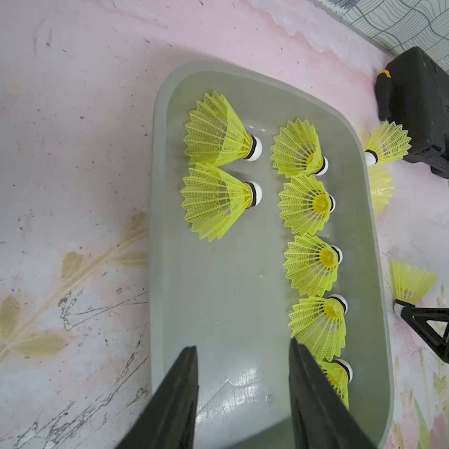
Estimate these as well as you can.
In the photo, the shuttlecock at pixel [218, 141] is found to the left of the gripper.
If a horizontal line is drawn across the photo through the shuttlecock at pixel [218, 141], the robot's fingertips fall below it.
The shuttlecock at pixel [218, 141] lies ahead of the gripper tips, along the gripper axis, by 6.4 in.
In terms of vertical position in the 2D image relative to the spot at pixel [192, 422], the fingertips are further up.
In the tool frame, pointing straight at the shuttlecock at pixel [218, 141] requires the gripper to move up.
